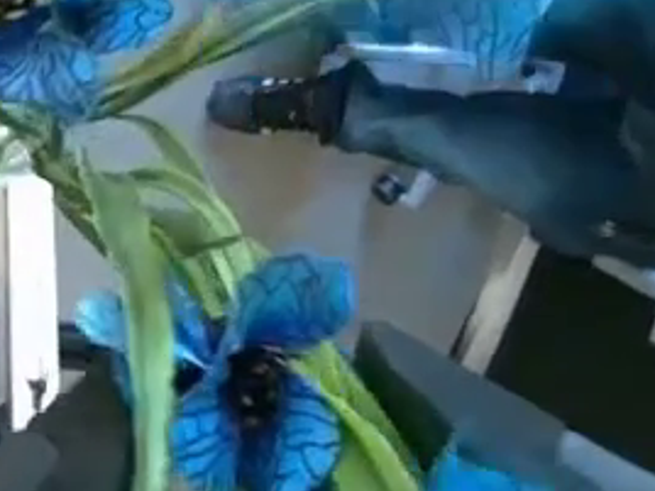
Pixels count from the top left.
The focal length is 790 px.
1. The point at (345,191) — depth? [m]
1.592 metres.
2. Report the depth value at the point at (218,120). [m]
1.348 metres.
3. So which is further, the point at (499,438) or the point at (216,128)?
The point at (216,128).
